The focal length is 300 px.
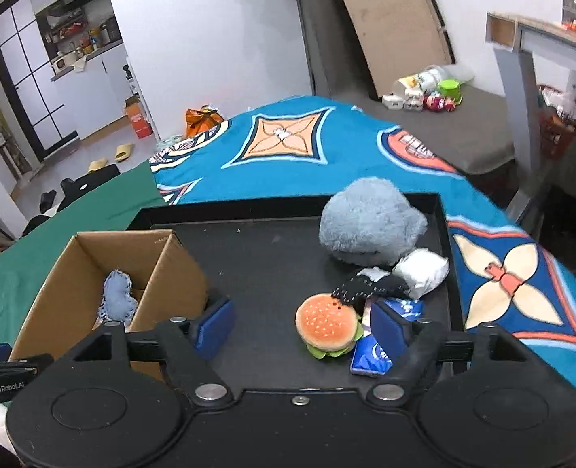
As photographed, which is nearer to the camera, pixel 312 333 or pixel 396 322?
pixel 396 322

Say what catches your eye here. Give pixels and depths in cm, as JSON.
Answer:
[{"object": "grey fluffy plush", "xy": [369, 223], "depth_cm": 24.3}, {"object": "white pouch", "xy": [422, 269], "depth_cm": 23.9}, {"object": "burger plush", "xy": [327, 326], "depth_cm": 22.5}, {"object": "blue patterned blanket", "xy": [333, 144], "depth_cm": 46.1}, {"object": "black-and-white cloth", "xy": [369, 287], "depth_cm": 23.6}, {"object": "black tray", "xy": [260, 265], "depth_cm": 32.0}]

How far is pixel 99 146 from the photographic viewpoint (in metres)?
2.033

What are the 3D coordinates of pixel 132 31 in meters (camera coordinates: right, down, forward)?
(-0.722, -0.920, 1.012)

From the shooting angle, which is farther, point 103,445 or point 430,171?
point 430,171

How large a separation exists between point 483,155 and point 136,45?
1430mm

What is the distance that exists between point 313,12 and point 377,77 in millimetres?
217

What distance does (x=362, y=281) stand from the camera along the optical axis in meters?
0.244

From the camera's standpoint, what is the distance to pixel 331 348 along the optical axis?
216mm

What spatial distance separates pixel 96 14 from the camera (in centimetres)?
174.9

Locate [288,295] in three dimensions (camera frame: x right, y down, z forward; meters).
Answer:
(0.000, 0.059, 0.288)

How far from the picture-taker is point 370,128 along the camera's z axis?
18.57 inches

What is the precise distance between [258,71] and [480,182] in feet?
4.378

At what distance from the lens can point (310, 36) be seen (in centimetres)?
133.1

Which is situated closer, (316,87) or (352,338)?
(352,338)

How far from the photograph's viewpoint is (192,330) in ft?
0.309

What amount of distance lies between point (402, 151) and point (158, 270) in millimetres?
358

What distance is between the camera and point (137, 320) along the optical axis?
190 millimetres
